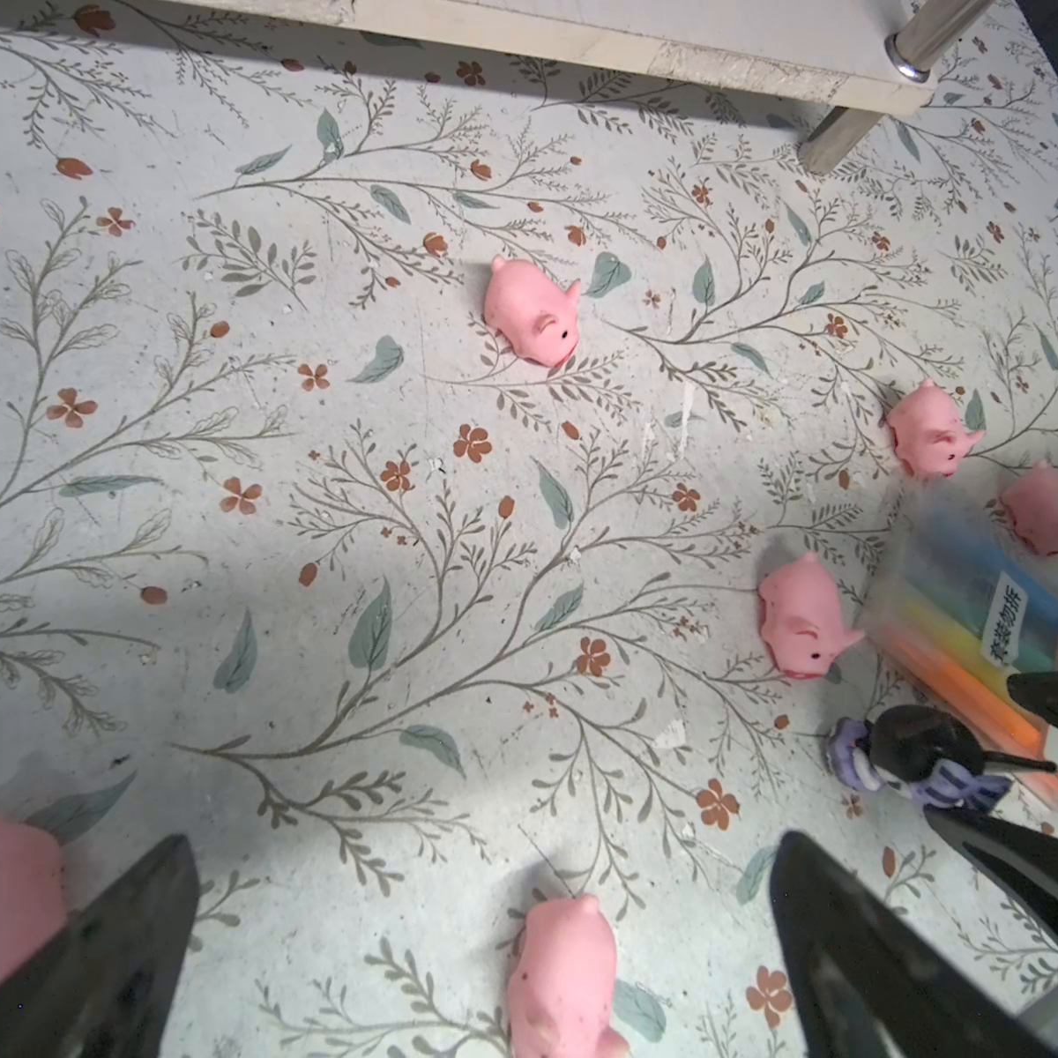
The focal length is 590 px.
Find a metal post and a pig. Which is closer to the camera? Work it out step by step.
Metal post: at (932, 38), depth ≈ 31.2 cm
Pig: at (567, 964), depth ≈ 18.2 cm
Depths: 18.2 < 31.2
Closer: pig
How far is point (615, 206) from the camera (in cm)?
31.8
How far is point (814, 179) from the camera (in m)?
0.381
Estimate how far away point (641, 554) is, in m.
0.261
